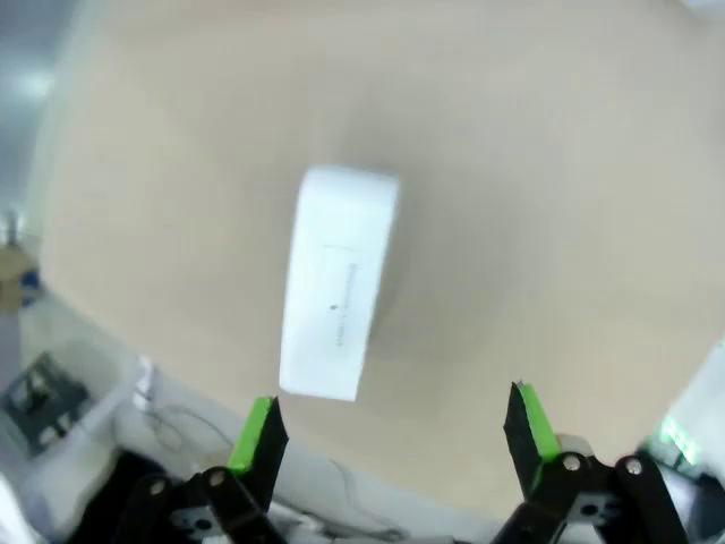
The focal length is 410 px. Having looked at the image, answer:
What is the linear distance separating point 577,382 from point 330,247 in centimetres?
23.1

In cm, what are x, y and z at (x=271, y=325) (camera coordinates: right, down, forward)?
(-7.1, 3.7, 31.3)

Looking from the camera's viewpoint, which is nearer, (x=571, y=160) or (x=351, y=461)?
(x=571, y=160)

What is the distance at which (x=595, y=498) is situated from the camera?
0.261 ft

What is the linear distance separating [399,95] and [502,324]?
17.6 centimetres

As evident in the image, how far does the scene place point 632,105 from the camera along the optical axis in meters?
0.224

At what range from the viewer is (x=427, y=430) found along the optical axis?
0.326 meters

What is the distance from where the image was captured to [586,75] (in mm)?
224

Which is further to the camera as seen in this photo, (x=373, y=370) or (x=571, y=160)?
(x=373, y=370)

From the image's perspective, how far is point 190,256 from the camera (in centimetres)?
30.3

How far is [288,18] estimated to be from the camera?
238 mm

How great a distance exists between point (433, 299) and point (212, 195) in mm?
178

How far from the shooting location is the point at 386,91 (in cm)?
24.8

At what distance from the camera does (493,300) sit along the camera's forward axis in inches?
11.15

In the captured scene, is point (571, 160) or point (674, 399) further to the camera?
point (674, 399)

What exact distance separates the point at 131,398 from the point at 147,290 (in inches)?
61.68

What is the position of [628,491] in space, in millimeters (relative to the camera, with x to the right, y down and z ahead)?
(63, 50, 73)

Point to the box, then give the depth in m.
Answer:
(340, 282), 0.215 m
